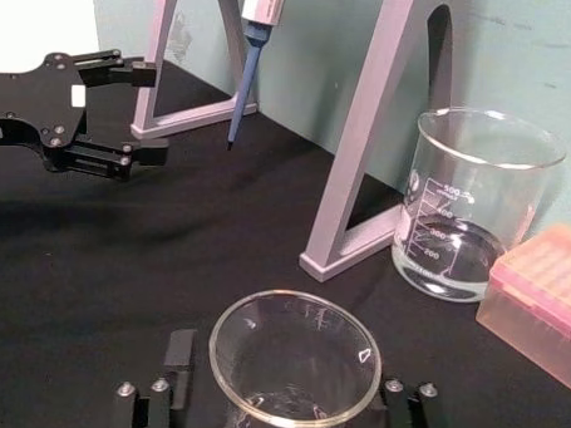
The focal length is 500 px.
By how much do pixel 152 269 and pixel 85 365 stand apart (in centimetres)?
9.3

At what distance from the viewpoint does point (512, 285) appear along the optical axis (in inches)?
12.89

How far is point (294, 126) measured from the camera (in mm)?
592

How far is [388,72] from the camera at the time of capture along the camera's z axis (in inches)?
12.21

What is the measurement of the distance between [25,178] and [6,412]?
25.7 cm

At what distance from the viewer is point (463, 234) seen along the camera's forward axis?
339 mm

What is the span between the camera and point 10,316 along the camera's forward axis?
1.034ft

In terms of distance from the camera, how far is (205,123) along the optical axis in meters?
0.587

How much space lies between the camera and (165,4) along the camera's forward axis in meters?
0.478

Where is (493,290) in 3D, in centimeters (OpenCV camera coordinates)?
(13.7, 5.0, 33.9)

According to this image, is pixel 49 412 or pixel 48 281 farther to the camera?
pixel 48 281

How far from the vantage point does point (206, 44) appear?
68.8 cm

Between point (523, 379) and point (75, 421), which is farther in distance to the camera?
point (523, 379)

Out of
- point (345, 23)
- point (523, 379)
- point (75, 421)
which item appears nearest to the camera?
point (75, 421)

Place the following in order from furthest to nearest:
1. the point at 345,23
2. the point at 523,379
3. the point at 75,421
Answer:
the point at 345,23, the point at 523,379, the point at 75,421

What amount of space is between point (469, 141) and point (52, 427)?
1.098 feet

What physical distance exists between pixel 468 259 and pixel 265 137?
0.964 feet

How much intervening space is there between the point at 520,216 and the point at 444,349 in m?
0.100

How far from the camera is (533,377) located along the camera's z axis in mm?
322

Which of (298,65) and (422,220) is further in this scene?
(298,65)

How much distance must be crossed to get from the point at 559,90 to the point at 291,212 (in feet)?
0.741

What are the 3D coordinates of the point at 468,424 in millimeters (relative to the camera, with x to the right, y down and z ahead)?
(103, 119, 290)

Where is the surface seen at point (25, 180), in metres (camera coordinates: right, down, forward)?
(-0.247, -0.032, 0.451)
